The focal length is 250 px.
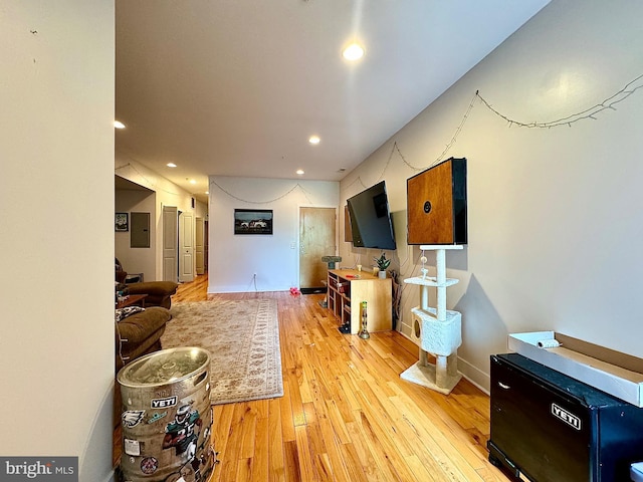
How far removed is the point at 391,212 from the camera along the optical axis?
349 cm

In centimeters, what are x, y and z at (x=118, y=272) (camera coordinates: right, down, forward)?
(-354, 55, 438)

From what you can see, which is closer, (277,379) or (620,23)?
(620,23)

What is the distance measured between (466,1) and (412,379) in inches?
103

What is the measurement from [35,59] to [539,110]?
2.42 meters

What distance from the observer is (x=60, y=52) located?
911 millimetres

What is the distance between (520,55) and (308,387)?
9.29 ft

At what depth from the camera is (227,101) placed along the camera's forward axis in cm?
250

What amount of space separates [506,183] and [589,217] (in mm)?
549

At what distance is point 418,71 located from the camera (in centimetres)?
207

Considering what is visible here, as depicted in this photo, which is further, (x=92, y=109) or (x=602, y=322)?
(x=602, y=322)

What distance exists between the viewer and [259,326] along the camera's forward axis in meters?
3.41

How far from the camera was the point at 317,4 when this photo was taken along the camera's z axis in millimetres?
1456

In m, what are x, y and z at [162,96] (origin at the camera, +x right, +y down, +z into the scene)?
(-1.52, -1.38, 2.41)

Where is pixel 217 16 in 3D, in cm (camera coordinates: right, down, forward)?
(-64, -138, 154)

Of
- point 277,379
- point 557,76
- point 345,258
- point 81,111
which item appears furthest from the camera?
point 345,258

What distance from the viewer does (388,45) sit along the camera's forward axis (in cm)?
178

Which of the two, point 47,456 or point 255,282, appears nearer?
point 47,456

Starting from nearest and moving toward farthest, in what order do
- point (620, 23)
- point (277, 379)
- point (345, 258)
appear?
point (620, 23) < point (277, 379) < point (345, 258)

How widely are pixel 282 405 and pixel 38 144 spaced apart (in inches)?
75.0

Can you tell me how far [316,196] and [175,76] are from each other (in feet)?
13.2

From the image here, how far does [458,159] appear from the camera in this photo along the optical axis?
210cm

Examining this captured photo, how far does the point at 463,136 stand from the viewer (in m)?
2.17
